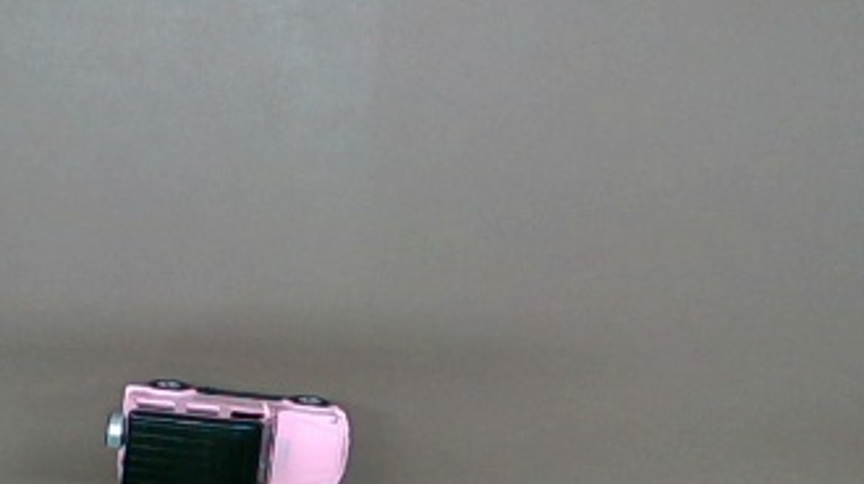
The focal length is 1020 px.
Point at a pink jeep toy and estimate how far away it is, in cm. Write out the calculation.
Position in the image: (200, 440)
Opposite edges: (107, 429), (347, 455)
Span in the image = √((347 - 107)² + (455 - 429)²) = 241 px
Actual span ≈ 12.9 cm
Depth = focal length × actual span / span in the image = 1020 × 12.9 / 241 = 54.6 cm
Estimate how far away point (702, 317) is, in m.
0.605
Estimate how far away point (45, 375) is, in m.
0.576
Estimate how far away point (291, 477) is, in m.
0.549
